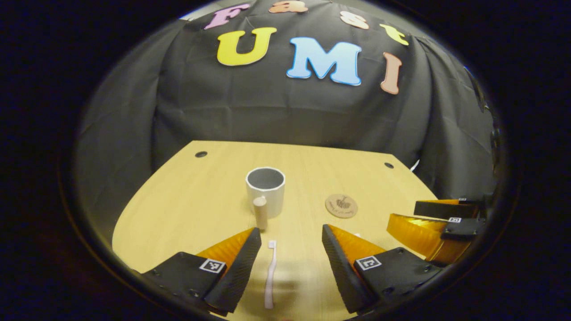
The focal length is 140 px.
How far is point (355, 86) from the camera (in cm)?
53.3
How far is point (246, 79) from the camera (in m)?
0.534
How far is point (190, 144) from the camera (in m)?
0.654
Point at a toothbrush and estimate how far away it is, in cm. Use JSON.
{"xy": [272, 246], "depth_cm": 24.5}
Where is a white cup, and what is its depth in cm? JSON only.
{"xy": [264, 177], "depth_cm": 33.4}
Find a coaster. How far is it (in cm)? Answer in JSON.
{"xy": [341, 207], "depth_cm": 35.2}
